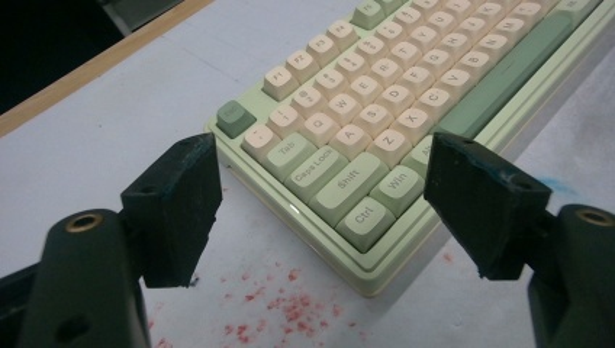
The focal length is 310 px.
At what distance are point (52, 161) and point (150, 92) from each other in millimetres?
99

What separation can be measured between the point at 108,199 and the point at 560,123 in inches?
11.58

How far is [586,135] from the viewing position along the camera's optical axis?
0.557 ft

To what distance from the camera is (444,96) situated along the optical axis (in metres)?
0.169

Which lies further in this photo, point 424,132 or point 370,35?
point 370,35

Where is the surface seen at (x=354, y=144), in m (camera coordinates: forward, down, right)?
(0.164, -0.017, 0.024)

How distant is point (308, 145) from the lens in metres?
0.169

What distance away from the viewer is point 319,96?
0.605 ft

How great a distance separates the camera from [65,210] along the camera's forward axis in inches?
8.81

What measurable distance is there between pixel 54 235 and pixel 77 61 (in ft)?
5.606

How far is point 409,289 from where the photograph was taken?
14.6 centimetres

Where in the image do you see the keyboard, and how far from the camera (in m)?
(405, 80), 0.182 m

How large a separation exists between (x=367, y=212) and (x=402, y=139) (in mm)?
44

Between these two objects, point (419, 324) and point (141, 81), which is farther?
point (141, 81)

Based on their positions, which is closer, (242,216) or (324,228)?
(324,228)

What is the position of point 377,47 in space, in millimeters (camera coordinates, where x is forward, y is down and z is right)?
(198, -82, 44)

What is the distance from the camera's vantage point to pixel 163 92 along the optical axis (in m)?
0.285

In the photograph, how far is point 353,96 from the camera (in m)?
0.186
